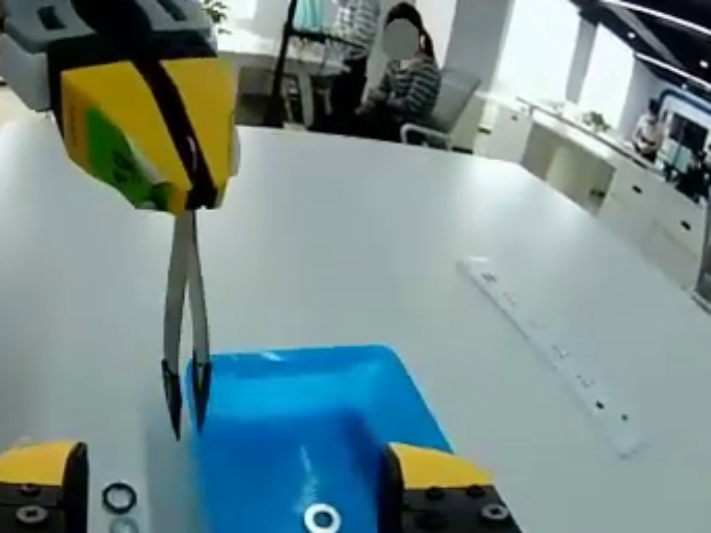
In terms of depth, which comes first from the camera: the loose washers at (x=123, y=531) or the point at (x=589, y=366)? the loose washers at (x=123, y=531)
How far into the scene is the point at (x=465, y=46), counting from the camera? No need to be exact. 3864 mm
Find the distance between the point at (x=204, y=88) and the camera. No need to be exact. 107 mm
Need depth of the point at (x=77, y=305) from the camera. No need to be exact. 273 mm
